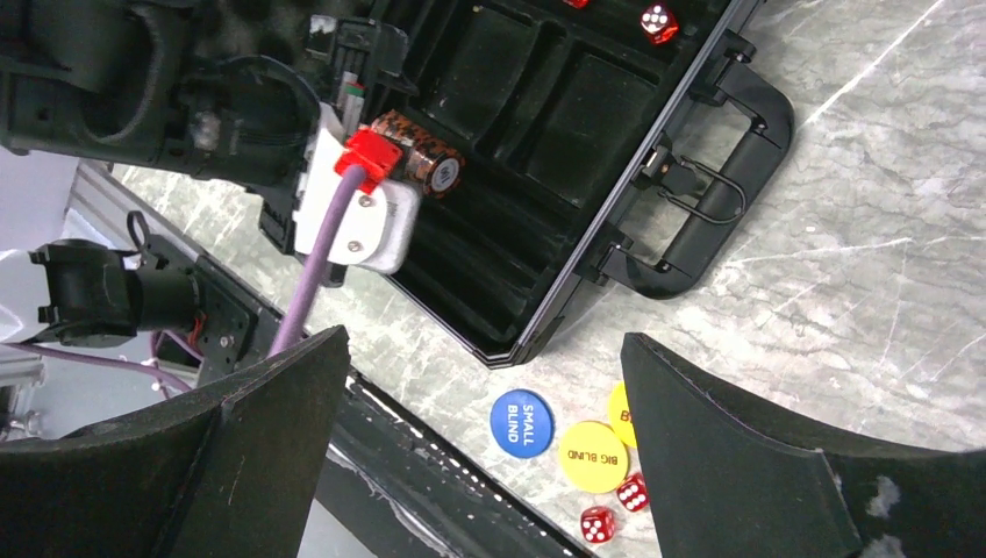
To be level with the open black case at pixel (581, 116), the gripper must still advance 224 millimetres.
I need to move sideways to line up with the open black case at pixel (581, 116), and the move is 59 millimetres to the right.
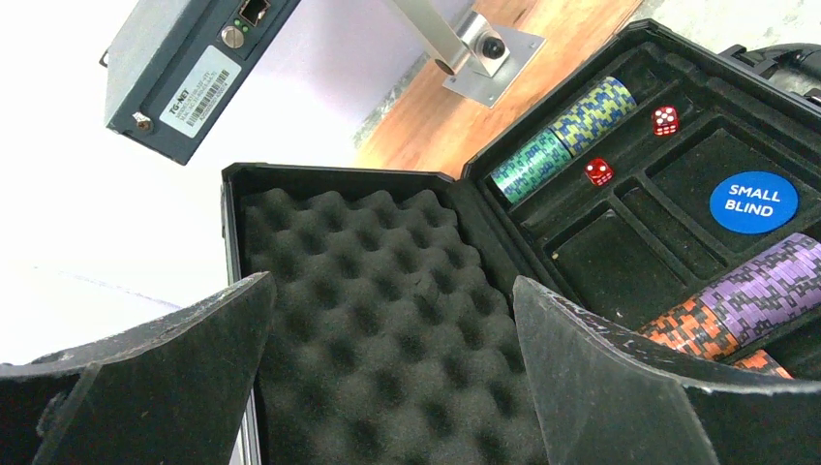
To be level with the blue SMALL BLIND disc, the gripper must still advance 126 millimetres.
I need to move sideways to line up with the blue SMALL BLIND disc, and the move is 251 millimetres to the right.
